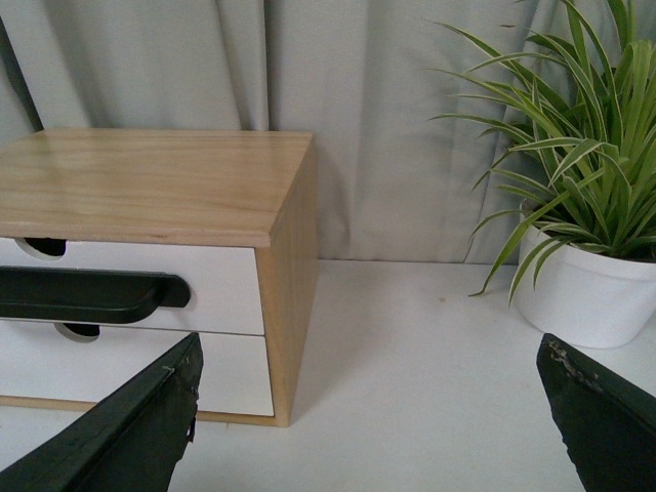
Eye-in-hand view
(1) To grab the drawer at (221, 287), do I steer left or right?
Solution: Left
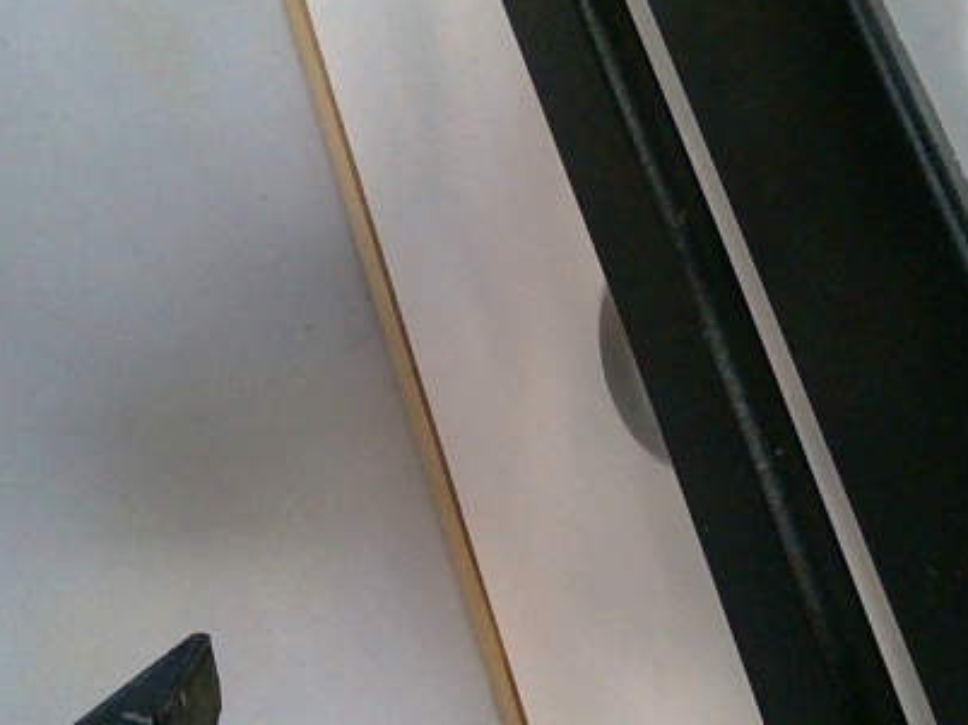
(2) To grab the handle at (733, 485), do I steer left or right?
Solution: Right
